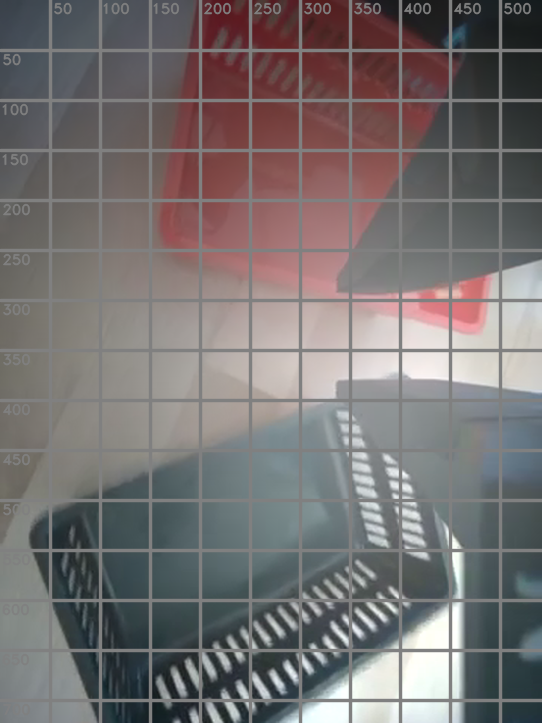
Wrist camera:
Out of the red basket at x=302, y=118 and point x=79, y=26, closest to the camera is point x=79, y=26.
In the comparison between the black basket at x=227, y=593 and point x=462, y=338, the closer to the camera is the black basket at x=227, y=593.
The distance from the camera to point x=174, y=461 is 19.7 centimeters.
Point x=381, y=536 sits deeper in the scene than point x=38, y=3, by 5.0 centimeters.
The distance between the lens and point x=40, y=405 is 19.3 centimeters.
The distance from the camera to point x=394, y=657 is 27.6 centimeters.
